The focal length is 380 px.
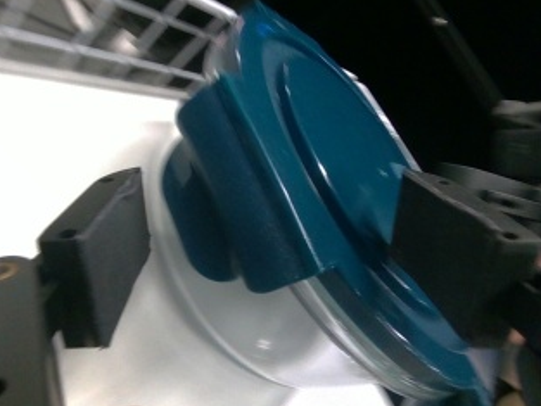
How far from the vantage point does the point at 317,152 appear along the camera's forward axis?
5.99 inches

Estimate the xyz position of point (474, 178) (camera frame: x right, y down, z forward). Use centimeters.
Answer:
(9.3, -1.1, 17.7)

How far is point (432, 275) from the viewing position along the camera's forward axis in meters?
0.100

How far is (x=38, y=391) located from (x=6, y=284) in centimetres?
2.7

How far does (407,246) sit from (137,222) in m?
0.080

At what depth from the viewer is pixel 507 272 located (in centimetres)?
8.1

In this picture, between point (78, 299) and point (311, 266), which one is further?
point (311, 266)

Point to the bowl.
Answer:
(225,341)

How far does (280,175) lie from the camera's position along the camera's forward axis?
117 millimetres

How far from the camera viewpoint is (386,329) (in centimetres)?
12.3

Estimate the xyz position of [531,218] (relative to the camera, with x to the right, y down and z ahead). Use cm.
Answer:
(11.7, 0.7, 17.5)

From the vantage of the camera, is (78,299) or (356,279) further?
(356,279)

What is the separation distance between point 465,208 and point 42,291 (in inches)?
3.63

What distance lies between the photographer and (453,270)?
92mm

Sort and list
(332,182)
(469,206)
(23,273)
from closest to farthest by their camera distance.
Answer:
(23,273)
(469,206)
(332,182)

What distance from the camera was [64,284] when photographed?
7.2 centimetres

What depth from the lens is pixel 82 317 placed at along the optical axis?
0.075m
